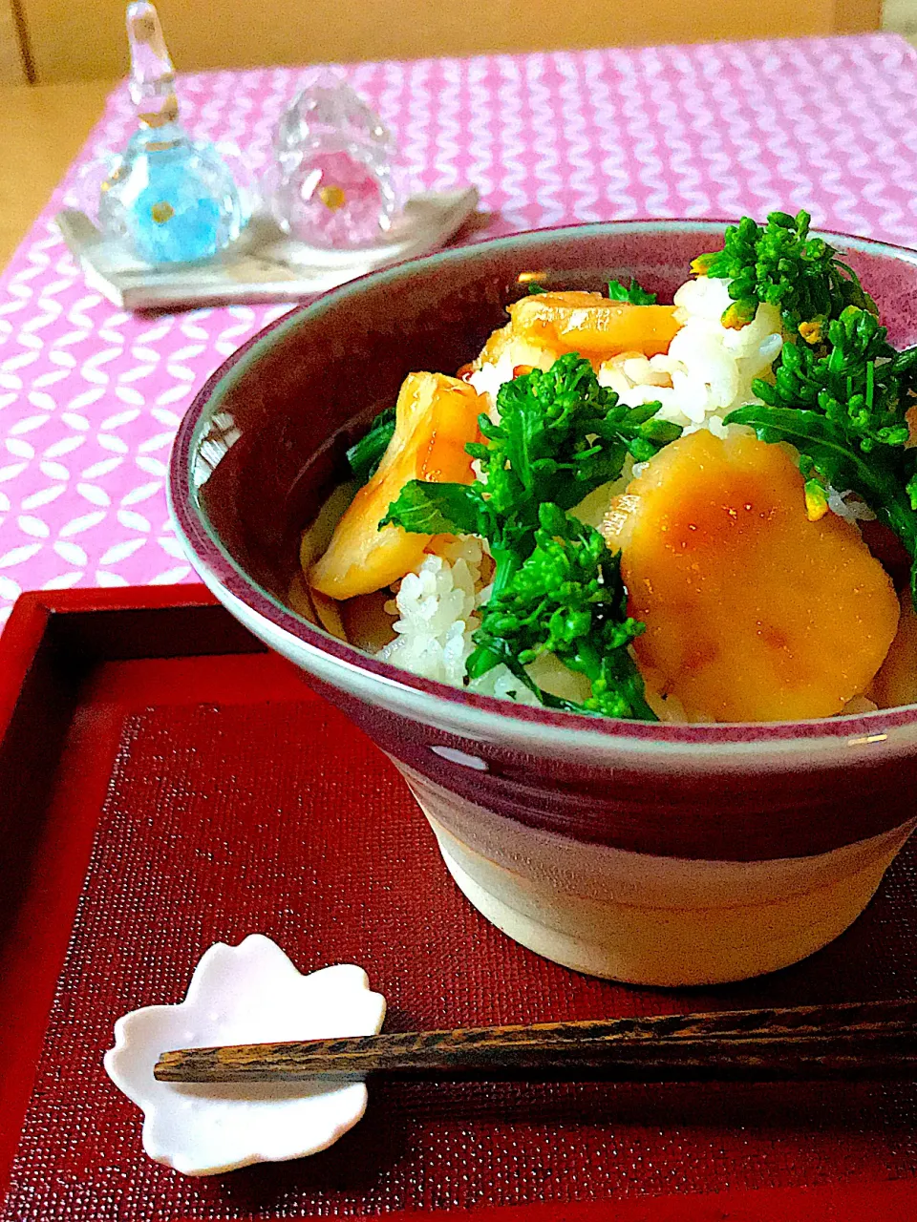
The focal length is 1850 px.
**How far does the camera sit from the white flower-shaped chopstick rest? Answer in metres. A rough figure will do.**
~0.32 metres

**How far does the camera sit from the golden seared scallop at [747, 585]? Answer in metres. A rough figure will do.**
~0.29 metres

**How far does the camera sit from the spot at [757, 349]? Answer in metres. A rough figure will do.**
~0.31 metres

